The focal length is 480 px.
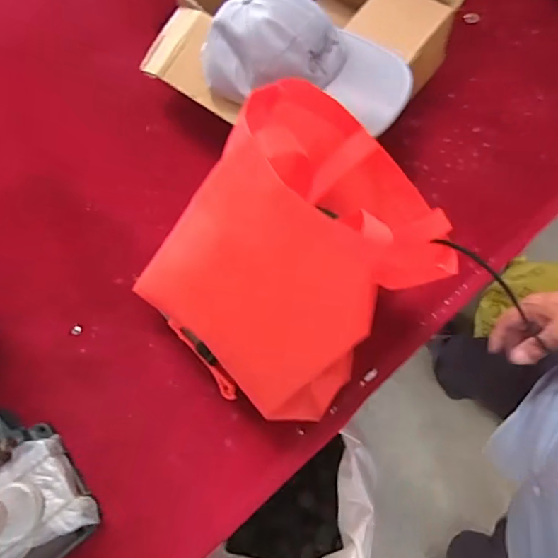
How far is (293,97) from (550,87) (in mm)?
548

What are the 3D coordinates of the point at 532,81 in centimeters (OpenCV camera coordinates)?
(44.4, -34.4, 75.3)

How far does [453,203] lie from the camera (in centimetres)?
69.7

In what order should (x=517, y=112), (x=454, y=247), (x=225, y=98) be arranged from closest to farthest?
(x=454, y=247) < (x=225, y=98) < (x=517, y=112)

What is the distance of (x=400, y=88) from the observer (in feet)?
2.118

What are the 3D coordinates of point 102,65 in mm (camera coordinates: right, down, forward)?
(-288, -358, 815)

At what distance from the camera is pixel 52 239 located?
751 millimetres

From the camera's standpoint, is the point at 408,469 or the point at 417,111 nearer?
the point at 417,111

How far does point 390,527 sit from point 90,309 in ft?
3.080

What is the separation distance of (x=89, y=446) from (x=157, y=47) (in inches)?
22.56

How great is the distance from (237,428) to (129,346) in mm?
181

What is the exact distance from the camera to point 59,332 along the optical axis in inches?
27.85

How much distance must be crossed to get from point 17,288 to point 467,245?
2.128 ft

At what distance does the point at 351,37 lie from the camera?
0.642m

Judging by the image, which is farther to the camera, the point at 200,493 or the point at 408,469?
the point at 408,469

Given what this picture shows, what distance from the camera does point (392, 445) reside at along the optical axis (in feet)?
4.181

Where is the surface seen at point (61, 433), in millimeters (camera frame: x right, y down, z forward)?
(-260, 186, 652)

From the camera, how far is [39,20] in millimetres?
898

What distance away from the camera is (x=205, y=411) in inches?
25.61

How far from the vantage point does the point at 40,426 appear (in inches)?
25.92

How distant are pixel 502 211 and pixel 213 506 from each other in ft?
1.874

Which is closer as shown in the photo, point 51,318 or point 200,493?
point 200,493

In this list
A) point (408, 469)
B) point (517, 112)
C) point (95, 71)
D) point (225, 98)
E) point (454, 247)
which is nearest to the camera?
point (454, 247)
